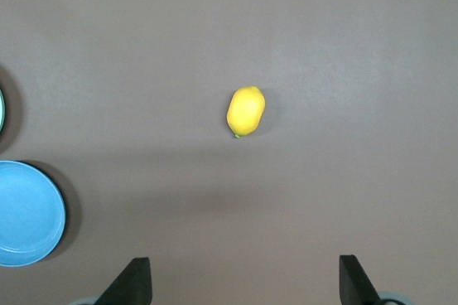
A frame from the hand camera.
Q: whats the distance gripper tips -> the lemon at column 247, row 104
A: 15.4 in
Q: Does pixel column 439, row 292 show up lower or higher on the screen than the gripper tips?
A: lower
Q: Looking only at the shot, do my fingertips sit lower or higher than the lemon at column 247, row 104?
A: lower
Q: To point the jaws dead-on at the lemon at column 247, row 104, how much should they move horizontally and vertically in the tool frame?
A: left: 0.7 in / up: 3.2 in
